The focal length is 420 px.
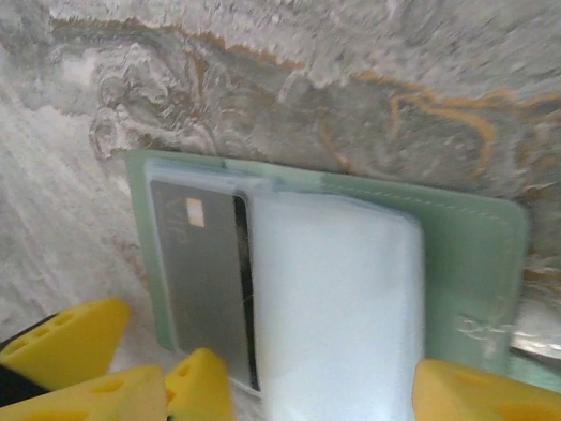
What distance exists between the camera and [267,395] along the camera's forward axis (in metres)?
0.158

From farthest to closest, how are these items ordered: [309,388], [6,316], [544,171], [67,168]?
[6,316]
[67,168]
[309,388]
[544,171]

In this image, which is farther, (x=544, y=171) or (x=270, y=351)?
(x=270, y=351)

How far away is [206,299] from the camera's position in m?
0.174

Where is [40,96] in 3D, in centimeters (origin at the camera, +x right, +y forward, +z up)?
(-14.4, 25.2, 6.8)

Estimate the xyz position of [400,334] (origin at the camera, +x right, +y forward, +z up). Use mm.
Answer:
(34, 117, -35)

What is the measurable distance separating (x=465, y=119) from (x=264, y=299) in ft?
0.279

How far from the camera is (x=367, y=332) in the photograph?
122mm

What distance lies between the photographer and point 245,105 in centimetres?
14.9

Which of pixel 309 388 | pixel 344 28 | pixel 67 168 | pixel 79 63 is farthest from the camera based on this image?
pixel 67 168

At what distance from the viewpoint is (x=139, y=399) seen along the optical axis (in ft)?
0.258

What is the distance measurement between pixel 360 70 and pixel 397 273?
0.057 meters

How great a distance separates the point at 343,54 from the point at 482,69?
0.127 ft

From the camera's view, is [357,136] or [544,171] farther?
[357,136]

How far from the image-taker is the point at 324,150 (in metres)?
0.132

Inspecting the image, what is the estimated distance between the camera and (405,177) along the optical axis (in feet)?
0.385

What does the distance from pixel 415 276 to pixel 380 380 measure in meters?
0.038

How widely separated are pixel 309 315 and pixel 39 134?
226 mm

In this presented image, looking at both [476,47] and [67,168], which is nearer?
[476,47]

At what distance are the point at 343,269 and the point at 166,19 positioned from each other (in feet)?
0.389

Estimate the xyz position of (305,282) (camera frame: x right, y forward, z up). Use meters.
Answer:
(0.008, 0.129, -0.022)

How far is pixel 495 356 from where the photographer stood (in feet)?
0.369

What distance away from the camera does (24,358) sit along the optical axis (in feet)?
0.672
